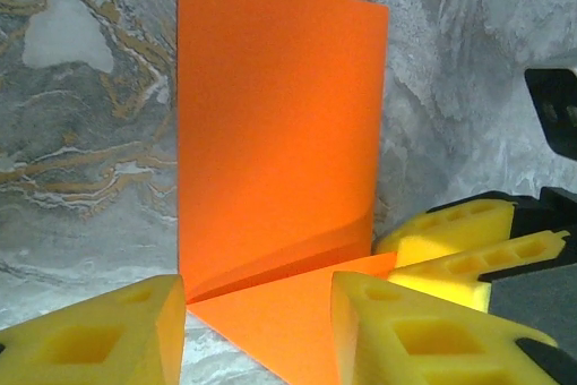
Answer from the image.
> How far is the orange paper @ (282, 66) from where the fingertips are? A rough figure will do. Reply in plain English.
Around 0.08 meters to the orange paper @ (282, 66).
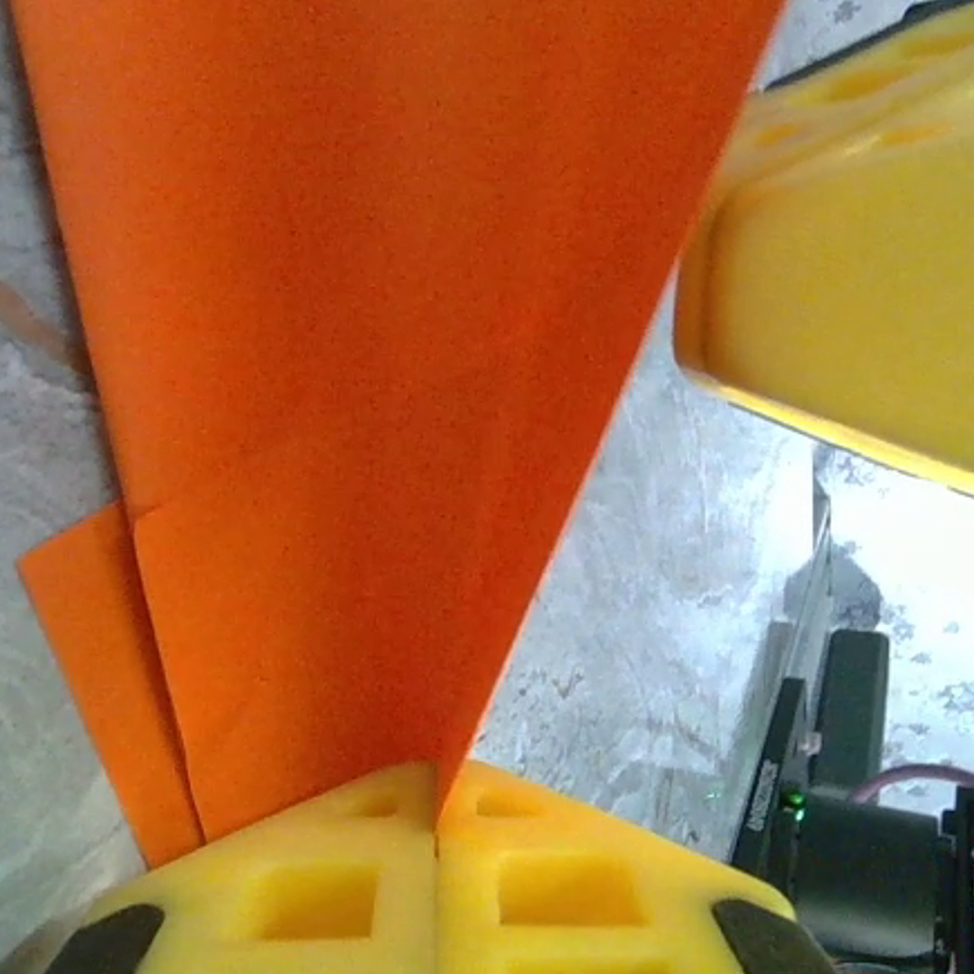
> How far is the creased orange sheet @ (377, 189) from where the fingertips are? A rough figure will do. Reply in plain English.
Around 0.06 meters to the creased orange sheet @ (377, 189).
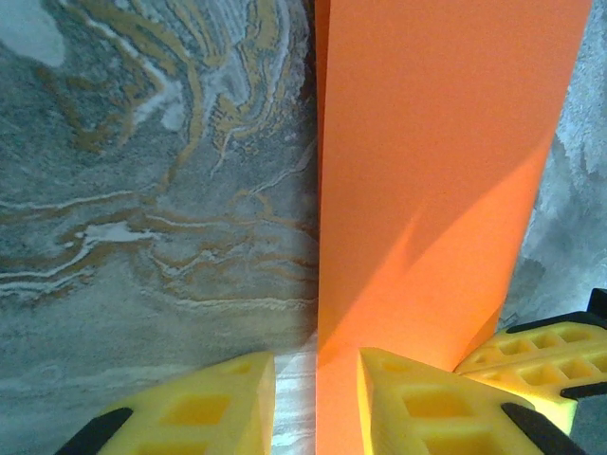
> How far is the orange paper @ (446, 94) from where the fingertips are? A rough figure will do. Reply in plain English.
Around 0.08 meters to the orange paper @ (446, 94).
